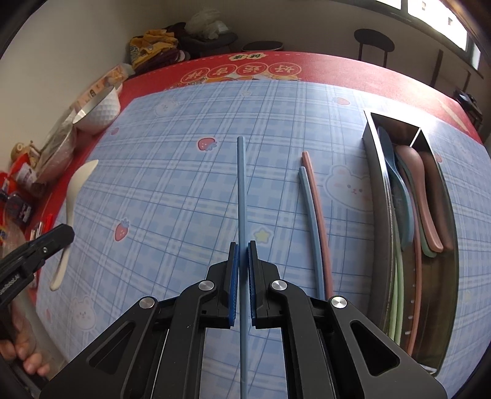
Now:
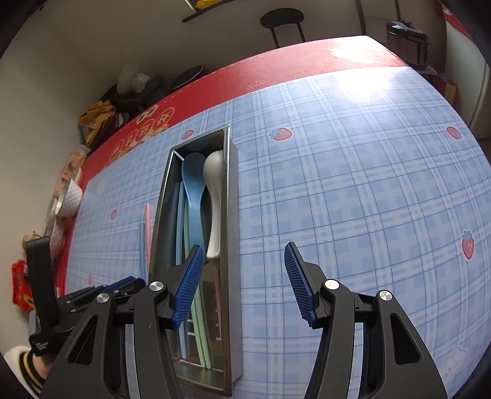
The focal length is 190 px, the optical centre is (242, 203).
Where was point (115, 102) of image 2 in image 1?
[179, 38]
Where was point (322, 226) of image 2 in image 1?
[464, 238]
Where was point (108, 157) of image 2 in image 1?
[177, 80]
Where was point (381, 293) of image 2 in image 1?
on the gripper
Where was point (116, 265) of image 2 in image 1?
[215, 224]
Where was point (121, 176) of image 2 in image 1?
[217, 102]
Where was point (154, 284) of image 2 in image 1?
on the gripper
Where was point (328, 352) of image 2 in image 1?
on the gripper
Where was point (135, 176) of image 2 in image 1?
[255, 109]
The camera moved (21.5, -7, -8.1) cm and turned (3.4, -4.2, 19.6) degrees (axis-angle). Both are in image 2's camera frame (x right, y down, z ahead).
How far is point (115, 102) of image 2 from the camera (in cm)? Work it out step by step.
Match in image 1: (179, 38)
Lens distortion: too large to triangulate
Estimated depth ~ 81.2 cm
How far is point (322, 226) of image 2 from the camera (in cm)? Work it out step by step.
Match in image 1: (464, 238)
Lens distortion: too large to triangulate
Estimated depth ~ 16.3 cm
